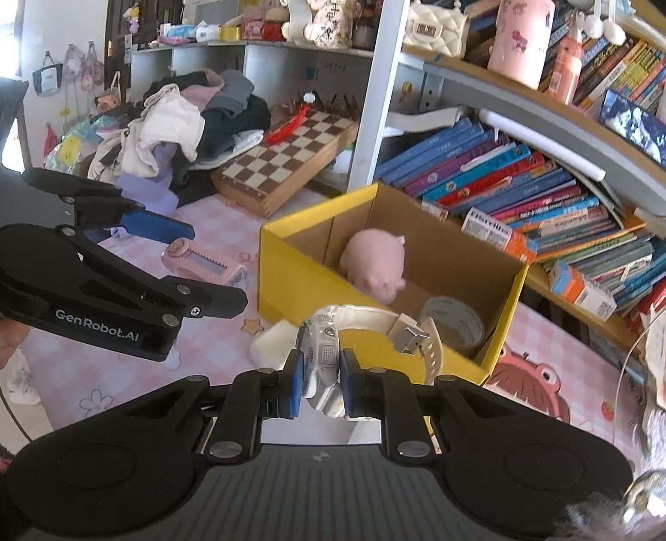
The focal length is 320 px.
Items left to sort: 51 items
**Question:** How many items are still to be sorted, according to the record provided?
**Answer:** 51 items

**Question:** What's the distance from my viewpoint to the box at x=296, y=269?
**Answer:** ~0.286 meters

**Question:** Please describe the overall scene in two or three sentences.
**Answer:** A black gripper is positioned over a cluttered table covered with a pink checked cloth, where an open box stands among assorted belongings. Shelves filled with books run along the right side, and a pile of clothes lies beside a chequered board in the background. A second gripper arm extends into view from the left.

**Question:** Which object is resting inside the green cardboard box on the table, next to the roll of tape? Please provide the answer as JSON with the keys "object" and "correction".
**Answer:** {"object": "pink pig toy", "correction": "The cardboard box is yellow on the outside, not green."}

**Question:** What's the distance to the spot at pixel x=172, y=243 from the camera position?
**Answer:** ~0.193 meters

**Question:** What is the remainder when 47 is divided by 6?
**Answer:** The remainder is 5.

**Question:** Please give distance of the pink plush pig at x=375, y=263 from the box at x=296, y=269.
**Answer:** ~0.125 meters

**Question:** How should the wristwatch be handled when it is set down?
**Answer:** Lower it gently, protecting its face.

